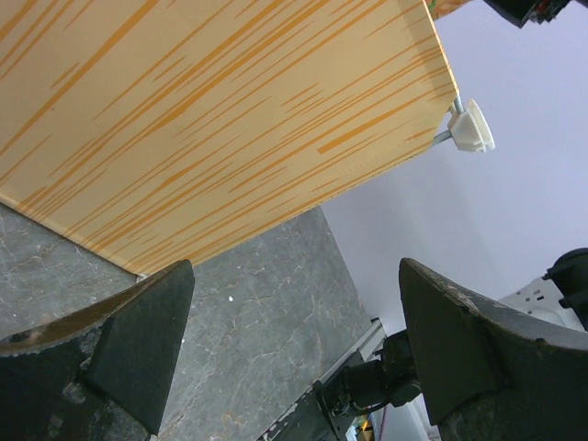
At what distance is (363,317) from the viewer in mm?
801

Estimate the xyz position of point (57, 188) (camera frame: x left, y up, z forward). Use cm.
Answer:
(17.2, 2.2, 25.1)

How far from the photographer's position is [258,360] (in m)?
0.432

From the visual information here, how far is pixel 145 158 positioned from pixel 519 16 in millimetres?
372

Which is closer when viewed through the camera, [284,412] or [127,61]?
[127,61]

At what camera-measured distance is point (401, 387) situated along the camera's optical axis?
19.94 inches

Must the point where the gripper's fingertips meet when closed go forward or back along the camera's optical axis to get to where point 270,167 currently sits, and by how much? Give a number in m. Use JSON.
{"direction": "forward", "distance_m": 0.097}

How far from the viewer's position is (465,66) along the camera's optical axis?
2.602ft

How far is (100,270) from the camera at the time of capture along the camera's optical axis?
1.007ft

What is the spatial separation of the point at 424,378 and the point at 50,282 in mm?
274

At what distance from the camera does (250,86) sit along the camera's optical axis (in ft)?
0.665

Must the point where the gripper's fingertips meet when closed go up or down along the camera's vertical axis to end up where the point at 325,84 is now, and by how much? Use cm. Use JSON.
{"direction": "up", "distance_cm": 9.6}

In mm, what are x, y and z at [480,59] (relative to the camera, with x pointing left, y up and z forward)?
(-396, 353, 780)

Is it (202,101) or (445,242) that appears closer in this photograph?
(202,101)

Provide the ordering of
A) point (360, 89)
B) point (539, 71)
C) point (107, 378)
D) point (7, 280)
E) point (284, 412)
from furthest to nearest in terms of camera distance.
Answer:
point (539, 71)
point (284, 412)
point (7, 280)
point (360, 89)
point (107, 378)

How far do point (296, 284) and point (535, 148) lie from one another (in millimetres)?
574

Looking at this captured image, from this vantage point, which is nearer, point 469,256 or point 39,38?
point 39,38

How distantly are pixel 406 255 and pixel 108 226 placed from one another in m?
0.706

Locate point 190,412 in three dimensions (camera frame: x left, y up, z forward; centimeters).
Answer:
(9.8, -17.4, 32.0)

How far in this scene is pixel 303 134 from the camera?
0.228m

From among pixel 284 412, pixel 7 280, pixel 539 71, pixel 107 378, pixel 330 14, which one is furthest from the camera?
pixel 539 71

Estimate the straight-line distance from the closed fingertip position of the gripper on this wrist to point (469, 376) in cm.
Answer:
8.1

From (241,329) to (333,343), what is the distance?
0.811 feet

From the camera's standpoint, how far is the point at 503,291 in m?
0.766

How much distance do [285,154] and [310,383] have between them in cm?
38.3

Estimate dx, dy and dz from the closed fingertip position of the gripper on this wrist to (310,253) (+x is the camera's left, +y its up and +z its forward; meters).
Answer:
(-0.022, -0.046, 0.560)

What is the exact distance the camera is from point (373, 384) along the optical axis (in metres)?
0.534
